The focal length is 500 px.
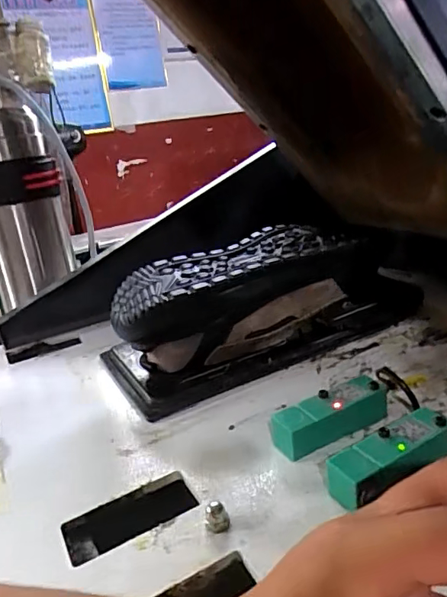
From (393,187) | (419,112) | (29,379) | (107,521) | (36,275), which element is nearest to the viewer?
(107,521)

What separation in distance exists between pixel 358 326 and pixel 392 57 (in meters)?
0.236

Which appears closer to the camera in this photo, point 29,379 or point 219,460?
point 219,460

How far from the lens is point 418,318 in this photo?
0.520m

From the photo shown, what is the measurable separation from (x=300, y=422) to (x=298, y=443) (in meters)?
0.014

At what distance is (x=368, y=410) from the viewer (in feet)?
1.140

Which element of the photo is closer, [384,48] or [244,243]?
[384,48]

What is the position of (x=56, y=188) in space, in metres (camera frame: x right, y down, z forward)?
(-0.210, -0.138, 0.637)

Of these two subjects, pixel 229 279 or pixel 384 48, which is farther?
pixel 229 279

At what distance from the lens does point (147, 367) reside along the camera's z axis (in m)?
0.463

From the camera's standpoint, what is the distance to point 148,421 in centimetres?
39.6

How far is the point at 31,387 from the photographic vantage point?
1.616ft

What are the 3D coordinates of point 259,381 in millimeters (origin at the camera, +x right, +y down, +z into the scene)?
(32, 72, 438)

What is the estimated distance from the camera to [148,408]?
16.07 inches

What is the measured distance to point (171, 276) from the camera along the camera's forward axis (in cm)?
45.1

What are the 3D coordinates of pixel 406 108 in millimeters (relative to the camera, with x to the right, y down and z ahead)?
(154, -159, 418)

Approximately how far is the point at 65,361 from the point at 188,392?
0.592 feet

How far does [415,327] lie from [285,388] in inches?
6.38

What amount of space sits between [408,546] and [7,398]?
41.9 centimetres

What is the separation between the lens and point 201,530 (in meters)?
0.286

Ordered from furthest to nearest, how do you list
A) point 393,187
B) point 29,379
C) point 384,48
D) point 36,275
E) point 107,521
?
point 36,275, point 393,187, point 29,379, point 384,48, point 107,521

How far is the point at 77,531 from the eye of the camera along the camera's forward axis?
1.020ft
